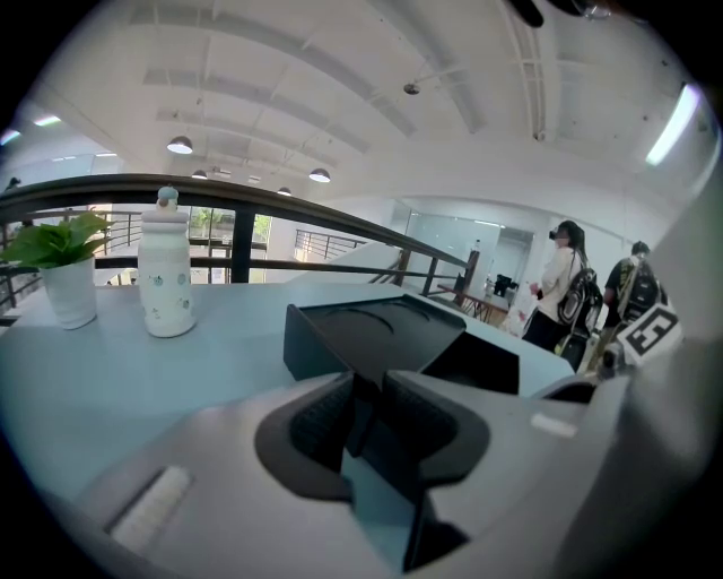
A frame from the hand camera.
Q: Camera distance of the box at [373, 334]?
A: 19.2cm.
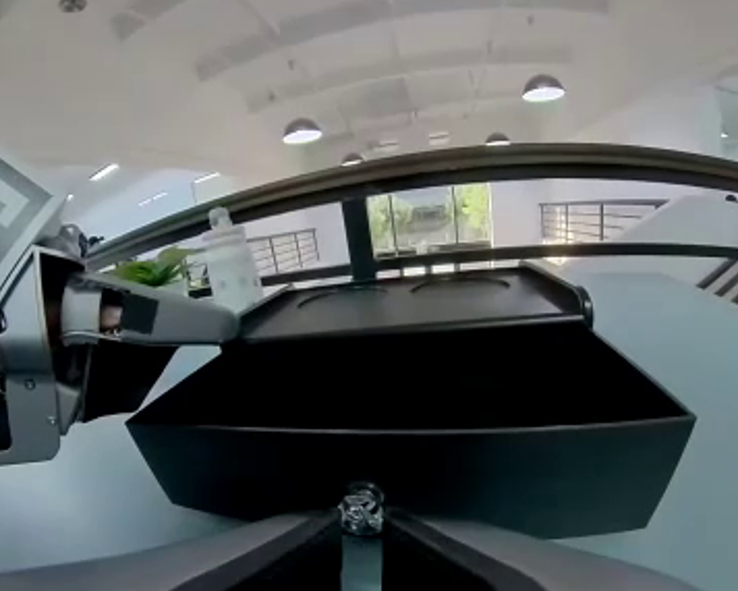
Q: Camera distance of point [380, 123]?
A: 633.3cm.
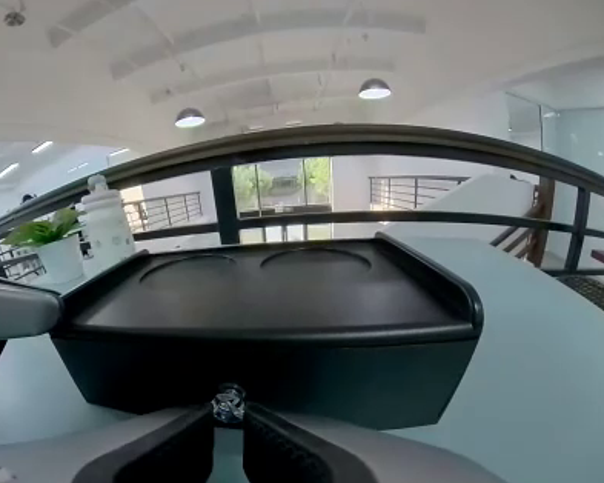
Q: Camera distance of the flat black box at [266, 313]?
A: 11.2cm.
